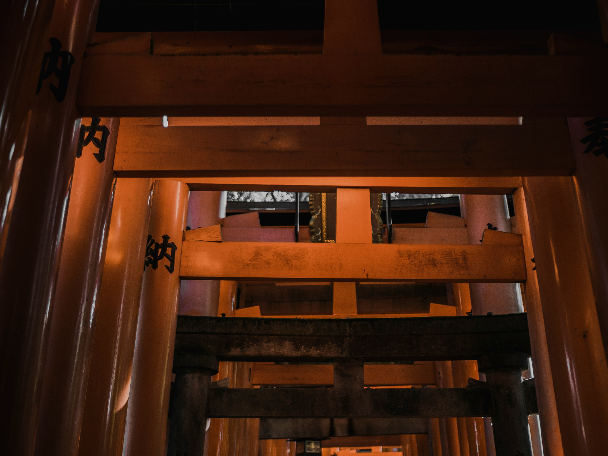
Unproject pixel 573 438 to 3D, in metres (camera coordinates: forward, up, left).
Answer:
(3.65, -1.35, -1.73)

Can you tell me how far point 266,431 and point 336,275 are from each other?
16.8ft

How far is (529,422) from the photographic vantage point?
7611mm

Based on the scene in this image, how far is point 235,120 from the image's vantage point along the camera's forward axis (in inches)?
224

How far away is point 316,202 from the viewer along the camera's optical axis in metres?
9.71

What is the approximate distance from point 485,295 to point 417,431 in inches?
135

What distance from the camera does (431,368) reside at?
1014 cm

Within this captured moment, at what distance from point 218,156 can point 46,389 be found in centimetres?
176

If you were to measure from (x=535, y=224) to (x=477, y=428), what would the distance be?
4.45 meters

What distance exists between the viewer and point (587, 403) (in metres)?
3.58

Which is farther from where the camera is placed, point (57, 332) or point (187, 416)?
point (187, 416)

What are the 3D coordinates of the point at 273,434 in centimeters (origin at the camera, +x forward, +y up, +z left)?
(928, -340, 50)

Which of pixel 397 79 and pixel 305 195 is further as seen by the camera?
pixel 305 195

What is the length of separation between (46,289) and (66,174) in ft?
1.87

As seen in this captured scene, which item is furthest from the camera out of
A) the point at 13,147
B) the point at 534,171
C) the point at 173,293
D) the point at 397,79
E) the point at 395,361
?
the point at 395,361

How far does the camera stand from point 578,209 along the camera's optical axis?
134 inches

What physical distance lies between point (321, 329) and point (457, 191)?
1.97 m

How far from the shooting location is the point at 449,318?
5958 mm

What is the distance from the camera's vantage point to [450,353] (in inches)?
230

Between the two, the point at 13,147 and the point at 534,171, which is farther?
the point at 534,171

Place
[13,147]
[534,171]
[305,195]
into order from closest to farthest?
[13,147], [534,171], [305,195]

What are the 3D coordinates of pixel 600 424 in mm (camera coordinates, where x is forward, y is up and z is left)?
(3483, -1199, -1811)

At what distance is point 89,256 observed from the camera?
11.5 ft
